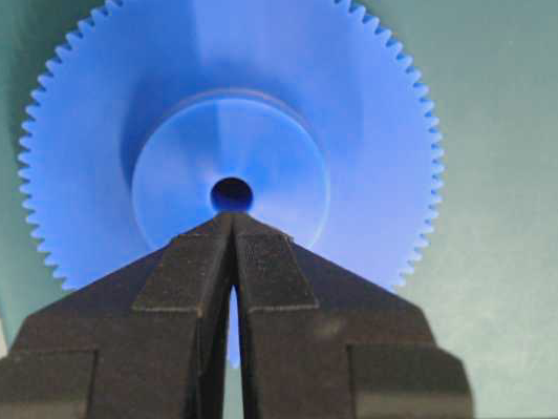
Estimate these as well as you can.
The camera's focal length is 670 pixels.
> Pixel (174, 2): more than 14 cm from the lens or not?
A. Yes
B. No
A
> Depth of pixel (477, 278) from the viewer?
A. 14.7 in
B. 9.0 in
B
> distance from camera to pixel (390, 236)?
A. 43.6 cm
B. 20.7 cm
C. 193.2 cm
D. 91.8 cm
B
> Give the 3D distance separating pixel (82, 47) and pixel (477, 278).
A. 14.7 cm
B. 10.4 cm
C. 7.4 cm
A
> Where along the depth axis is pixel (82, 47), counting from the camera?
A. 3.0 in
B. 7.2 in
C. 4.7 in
B
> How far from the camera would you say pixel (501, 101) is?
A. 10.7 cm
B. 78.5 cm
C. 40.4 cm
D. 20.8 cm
D
